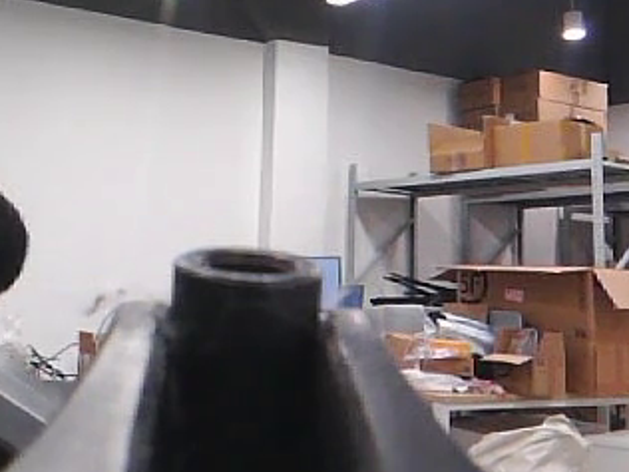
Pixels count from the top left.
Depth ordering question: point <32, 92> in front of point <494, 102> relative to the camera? Yes.
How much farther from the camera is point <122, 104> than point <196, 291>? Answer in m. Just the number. 4.10
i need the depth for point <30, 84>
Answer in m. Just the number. 3.97
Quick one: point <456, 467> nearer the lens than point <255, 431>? Yes.
